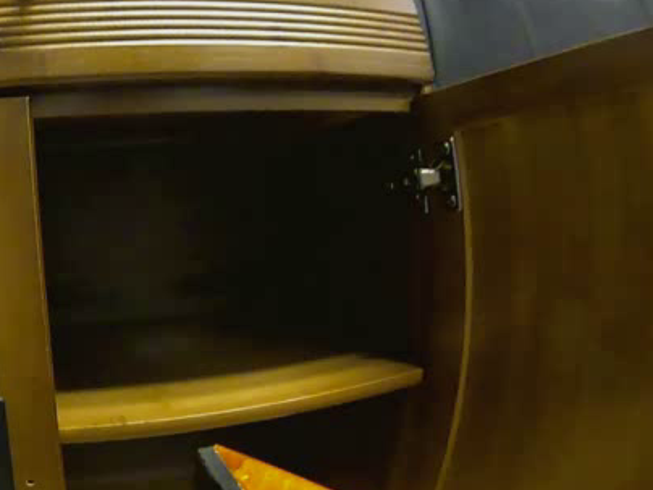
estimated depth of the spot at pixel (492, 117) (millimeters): 317
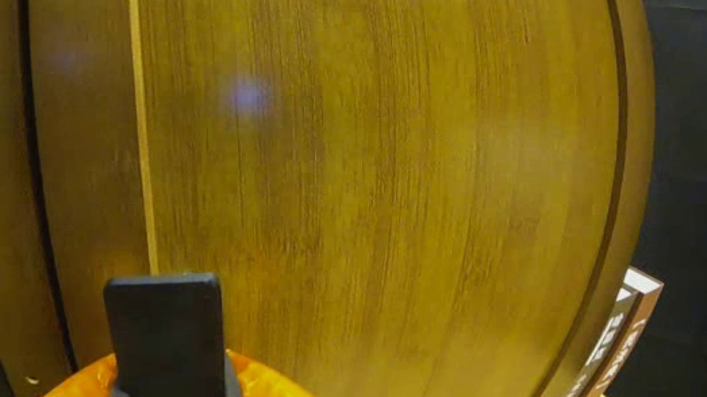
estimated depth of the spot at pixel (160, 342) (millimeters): 101
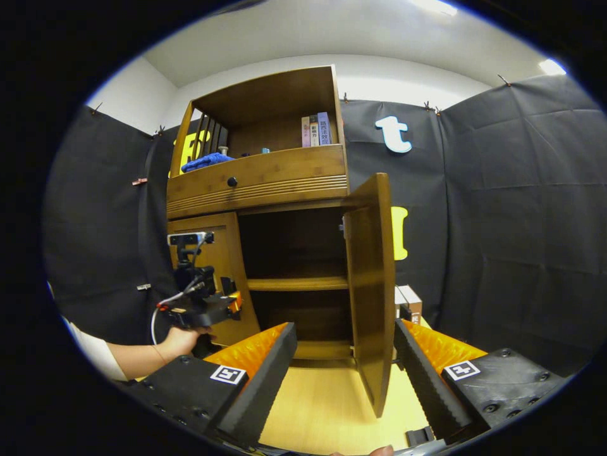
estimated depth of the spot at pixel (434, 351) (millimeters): 76
